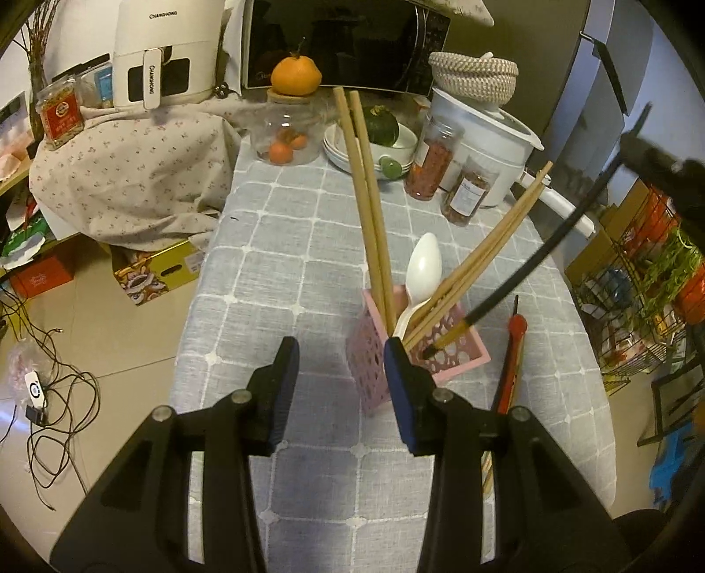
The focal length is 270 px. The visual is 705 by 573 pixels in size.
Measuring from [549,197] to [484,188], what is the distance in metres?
0.194

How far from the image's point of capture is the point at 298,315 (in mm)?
275

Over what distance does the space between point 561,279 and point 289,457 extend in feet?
1.729

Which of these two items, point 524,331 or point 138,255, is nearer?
point 524,331

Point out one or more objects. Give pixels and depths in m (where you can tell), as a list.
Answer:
- pink perforated utensil holder (368, 361): 0.202 m
- glass jar (287, 136)
- white pot (484, 128): 0.339 m
- grey checked tablecloth (299, 246): 0.332 m
- microwave (344, 39)
- white spoon (420, 273): 0.179 m

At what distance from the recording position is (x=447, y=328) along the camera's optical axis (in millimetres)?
205

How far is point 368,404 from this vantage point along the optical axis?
216 mm

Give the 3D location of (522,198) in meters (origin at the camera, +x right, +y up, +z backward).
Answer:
(0.128, 0.056, -0.153)

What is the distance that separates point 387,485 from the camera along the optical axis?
0.181m

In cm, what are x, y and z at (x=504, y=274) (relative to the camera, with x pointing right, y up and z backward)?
(25.8, 0.4, -37.1)

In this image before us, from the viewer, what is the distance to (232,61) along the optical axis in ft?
1.229

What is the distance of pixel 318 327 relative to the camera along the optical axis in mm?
271

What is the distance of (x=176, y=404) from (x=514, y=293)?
45.4 centimetres

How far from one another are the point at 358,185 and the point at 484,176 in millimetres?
318

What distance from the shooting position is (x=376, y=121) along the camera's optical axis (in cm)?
40.3

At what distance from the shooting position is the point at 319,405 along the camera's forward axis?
0.730 ft

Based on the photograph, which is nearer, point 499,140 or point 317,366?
point 317,366

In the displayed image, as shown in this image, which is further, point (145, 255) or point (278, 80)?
point (145, 255)
